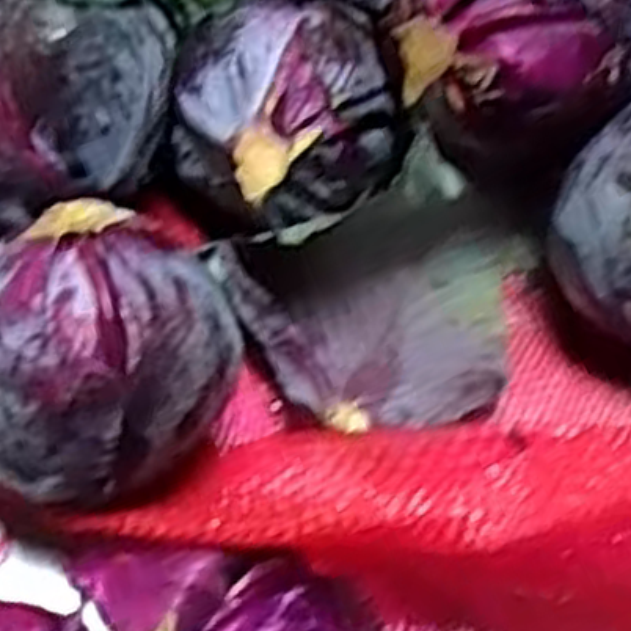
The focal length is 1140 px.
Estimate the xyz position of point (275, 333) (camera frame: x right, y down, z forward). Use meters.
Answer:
(-0.021, 0.009, 0.589)

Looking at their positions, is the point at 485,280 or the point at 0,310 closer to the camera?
the point at 0,310

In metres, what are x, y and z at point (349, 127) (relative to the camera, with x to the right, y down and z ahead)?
(0.017, -0.096, 0.579)

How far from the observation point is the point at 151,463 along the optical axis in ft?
1.61

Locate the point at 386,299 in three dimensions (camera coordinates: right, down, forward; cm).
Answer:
(4.0, -1.0, 63.3)

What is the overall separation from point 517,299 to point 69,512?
0.28 metres

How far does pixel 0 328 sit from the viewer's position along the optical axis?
0.47 m

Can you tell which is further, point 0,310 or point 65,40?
point 65,40

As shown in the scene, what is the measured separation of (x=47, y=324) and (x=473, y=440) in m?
0.18

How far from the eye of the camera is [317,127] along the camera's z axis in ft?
1.87

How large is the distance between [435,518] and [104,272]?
16.8 cm

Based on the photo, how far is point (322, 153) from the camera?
1.896 feet

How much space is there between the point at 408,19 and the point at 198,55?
117mm

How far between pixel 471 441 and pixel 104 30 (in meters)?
0.26

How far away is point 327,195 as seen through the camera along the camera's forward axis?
599mm

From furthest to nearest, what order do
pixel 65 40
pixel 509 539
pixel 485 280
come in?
pixel 485 280
pixel 65 40
pixel 509 539

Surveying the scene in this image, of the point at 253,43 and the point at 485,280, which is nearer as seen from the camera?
the point at 253,43

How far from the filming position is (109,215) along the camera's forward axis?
1.609ft

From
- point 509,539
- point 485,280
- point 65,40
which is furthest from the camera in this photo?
point 485,280

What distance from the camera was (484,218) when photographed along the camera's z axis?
2.117 ft

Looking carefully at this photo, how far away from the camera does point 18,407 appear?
1.520 feet

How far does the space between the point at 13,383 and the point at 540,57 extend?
11.08 inches

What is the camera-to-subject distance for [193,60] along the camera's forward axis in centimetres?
59.8
